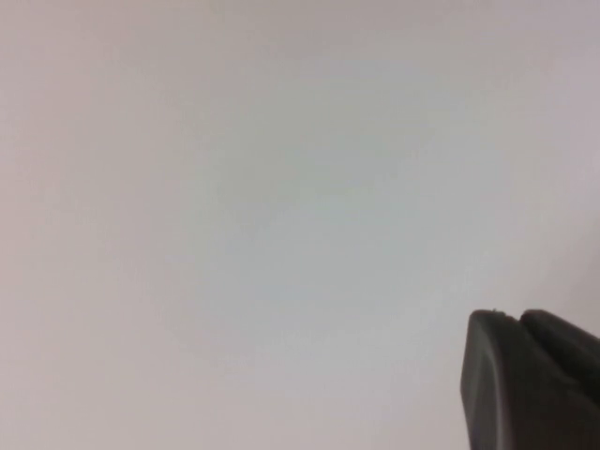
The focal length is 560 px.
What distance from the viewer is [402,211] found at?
0.460 metres

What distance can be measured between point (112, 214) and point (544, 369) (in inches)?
16.47

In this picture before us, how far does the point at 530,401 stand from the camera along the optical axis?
0.075 meters

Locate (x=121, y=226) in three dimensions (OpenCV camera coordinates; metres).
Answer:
(-0.142, -0.005, 0.462)

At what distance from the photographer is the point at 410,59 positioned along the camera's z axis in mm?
424

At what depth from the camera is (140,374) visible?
1.647ft

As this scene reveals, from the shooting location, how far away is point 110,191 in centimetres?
45.1

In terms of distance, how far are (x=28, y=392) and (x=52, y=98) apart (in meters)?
0.260

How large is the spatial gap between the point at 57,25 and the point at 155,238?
0.566 feet

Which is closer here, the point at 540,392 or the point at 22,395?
the point at 540,392

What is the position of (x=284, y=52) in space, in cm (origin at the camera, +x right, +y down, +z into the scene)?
(-0.9, -13.4, 42.0)

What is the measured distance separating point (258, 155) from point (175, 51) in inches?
3.80

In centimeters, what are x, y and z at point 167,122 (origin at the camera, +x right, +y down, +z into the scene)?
(-9.8, -8.4, 43.4)

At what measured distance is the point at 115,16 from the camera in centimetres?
40.9

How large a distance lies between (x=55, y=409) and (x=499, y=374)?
510 mm

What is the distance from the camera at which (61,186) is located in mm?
450

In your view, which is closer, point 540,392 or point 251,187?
point 540,392

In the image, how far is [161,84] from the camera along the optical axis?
425 millimetres

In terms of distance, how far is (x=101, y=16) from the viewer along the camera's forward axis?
40.9 cm
